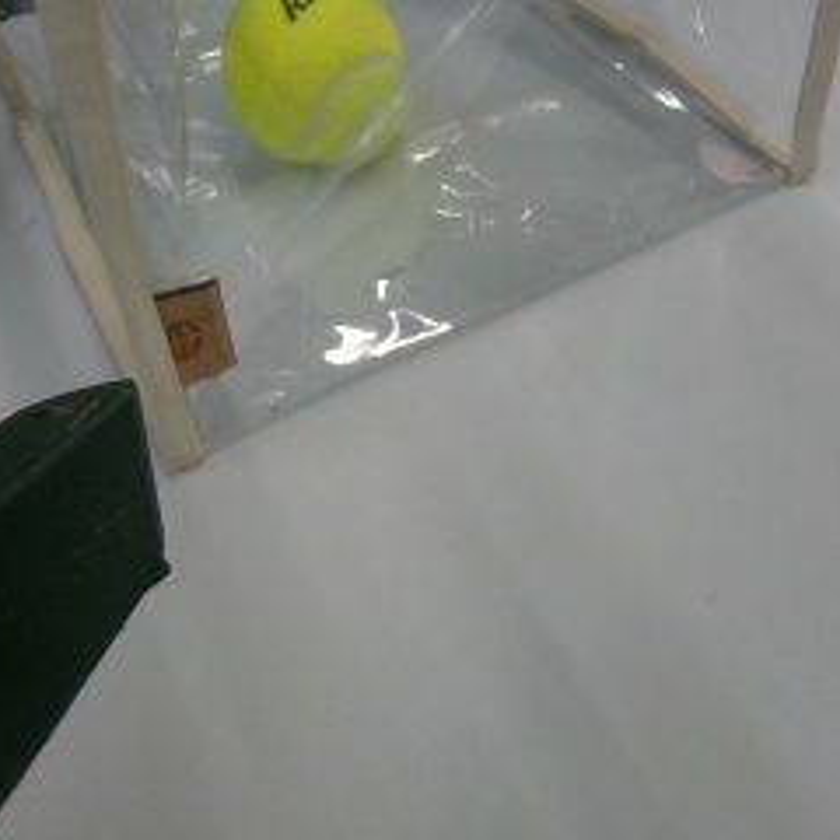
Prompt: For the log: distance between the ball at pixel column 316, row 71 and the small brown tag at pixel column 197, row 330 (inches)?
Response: approx. 4.2 in

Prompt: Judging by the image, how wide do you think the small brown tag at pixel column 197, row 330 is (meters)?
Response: approx. 0.016 m

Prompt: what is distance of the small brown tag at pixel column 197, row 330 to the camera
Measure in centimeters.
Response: approx. 20.1 cm

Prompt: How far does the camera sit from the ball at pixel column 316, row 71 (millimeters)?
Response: approx. 251 mm

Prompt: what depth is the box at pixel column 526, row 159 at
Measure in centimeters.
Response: approx. 29.9 cm

